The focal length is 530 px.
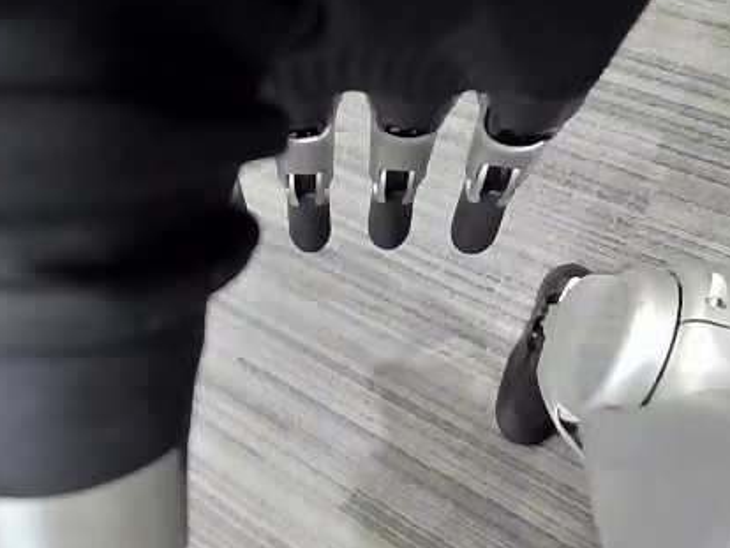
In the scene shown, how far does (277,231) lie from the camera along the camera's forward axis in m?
0.667

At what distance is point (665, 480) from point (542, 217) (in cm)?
44.1

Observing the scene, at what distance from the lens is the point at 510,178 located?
15.7 centimetres

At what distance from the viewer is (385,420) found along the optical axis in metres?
0.601

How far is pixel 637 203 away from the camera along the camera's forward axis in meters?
0.585

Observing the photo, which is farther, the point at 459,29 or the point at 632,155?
the point at 632,155

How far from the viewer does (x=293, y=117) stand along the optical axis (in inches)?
3.54

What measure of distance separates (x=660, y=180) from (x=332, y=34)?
595 millimetres

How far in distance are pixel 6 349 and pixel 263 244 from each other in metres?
0.615

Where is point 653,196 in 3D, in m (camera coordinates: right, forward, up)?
(0.282, 0.583, 0.073)

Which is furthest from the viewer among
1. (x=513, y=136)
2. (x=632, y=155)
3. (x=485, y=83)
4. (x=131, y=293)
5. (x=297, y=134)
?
(x=632, y=155)

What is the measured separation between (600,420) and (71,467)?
8.84 inches

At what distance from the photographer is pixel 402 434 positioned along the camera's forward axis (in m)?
0.593

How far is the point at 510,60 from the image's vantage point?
0.086m

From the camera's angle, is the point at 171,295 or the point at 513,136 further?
the point at 513,136

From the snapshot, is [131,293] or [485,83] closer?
[131,293]

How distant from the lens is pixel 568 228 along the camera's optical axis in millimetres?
596

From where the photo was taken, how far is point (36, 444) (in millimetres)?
67

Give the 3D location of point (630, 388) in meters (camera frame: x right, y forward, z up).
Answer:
(0.114, 0.242, -0.051)

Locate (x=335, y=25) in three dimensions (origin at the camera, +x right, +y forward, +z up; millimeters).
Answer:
(-4, 69, 29)

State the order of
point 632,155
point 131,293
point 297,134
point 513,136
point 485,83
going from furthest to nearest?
1. point 632,155
2. point 297,134
3. point 513,136
4. point 485,83
5. point 131,293

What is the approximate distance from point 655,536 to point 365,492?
449mm

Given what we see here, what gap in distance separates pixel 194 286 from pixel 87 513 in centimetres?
4.0
